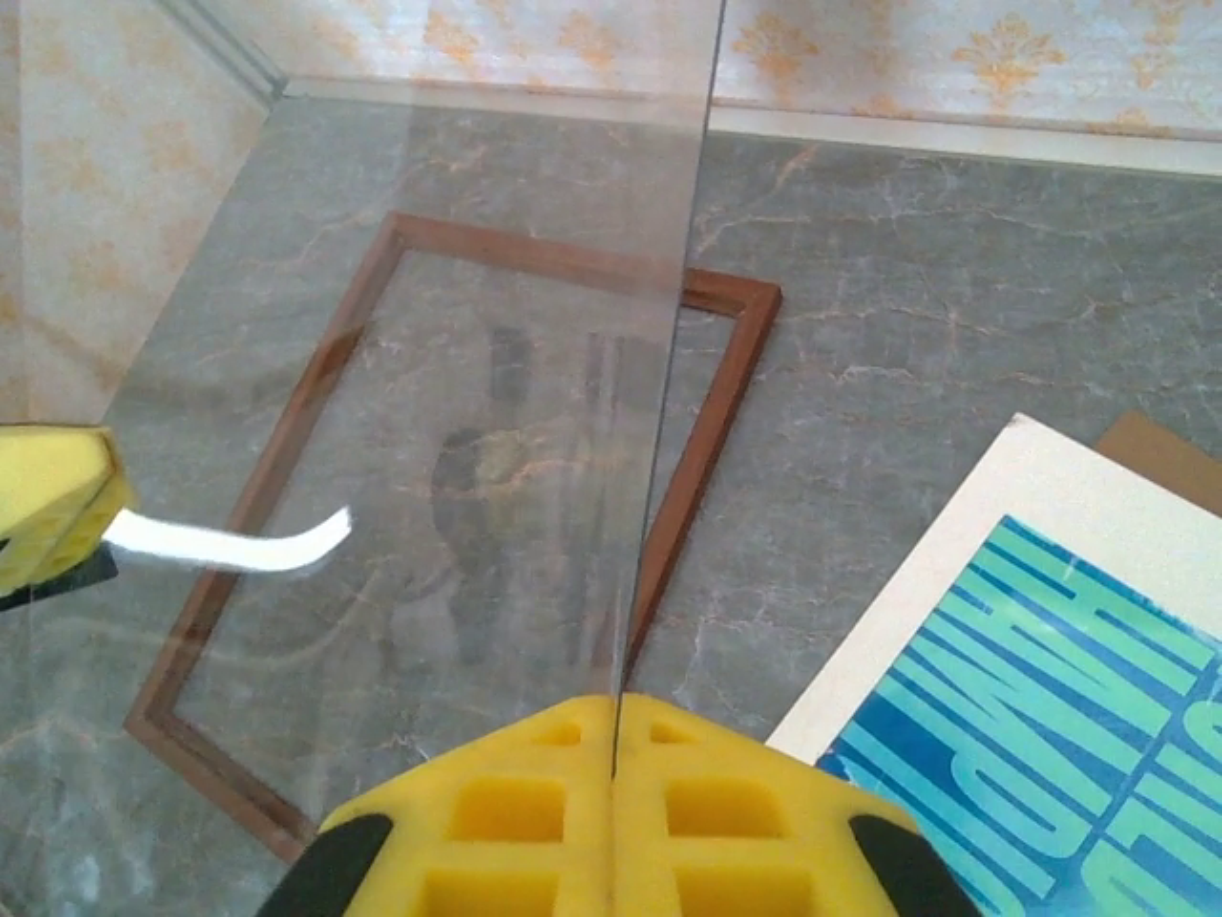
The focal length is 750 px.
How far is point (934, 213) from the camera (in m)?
0.45
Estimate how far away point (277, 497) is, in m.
0.57
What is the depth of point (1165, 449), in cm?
36.2
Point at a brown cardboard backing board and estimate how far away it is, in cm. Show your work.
Position in the image: (1165, 449)
Endpoints: (1157, 482), (1181, 438)
Apparent size = sqrt((1181 - 1157)^2 + (482 - 438)^2) = 50 px
Physical size ≈ 2.5 cm
Distance = focal length * physical size / apparent size = 750 * 2.5 / 50 = 37.5 cm
